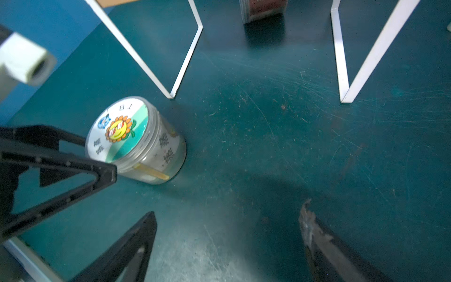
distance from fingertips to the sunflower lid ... 16.6 centimeters
